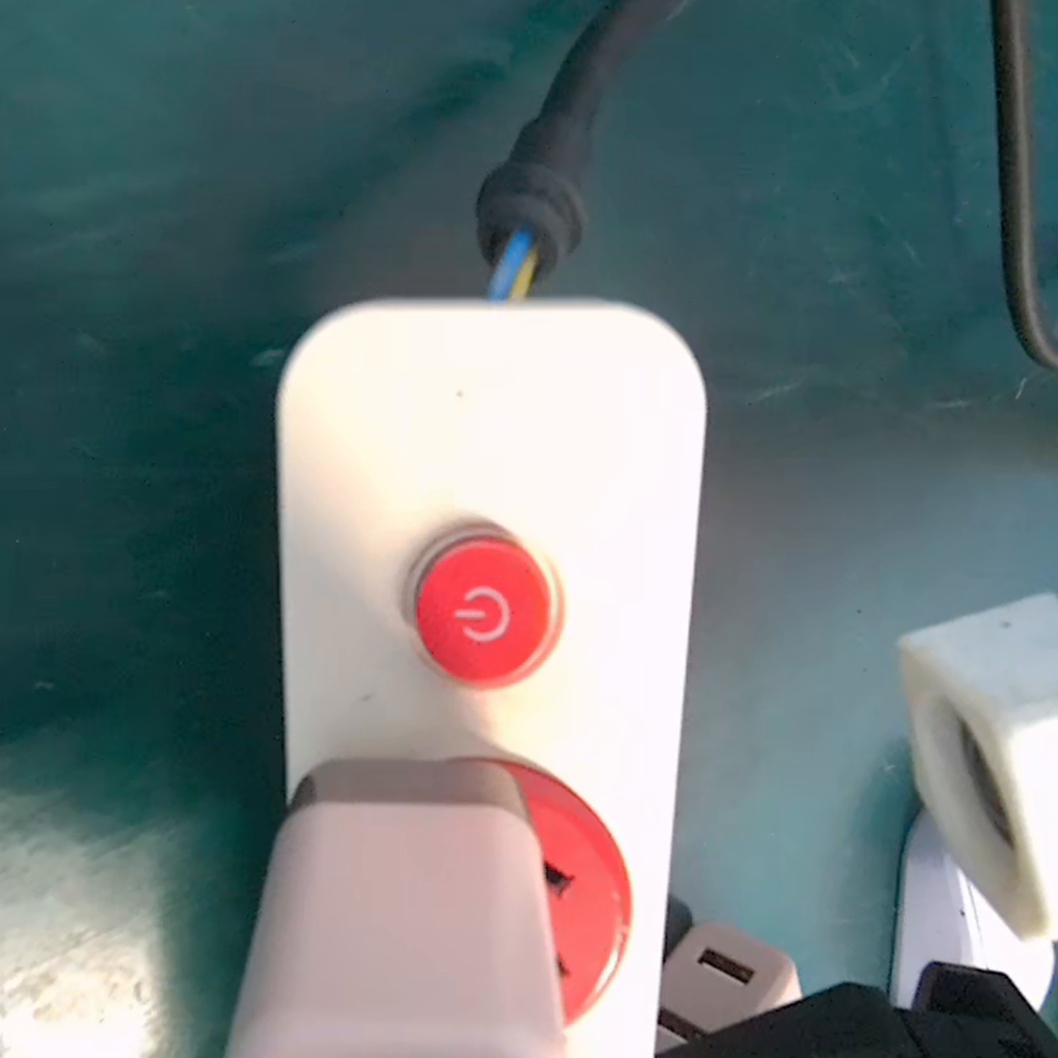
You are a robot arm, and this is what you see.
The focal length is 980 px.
Question: How wide does the red power button at (482,598) measure in centimetres?
Answer: ~1.4cm

Question: What's the z-distance of the red power button at (482,598) from the camera in centimetres?
Answer: ~9.6cm

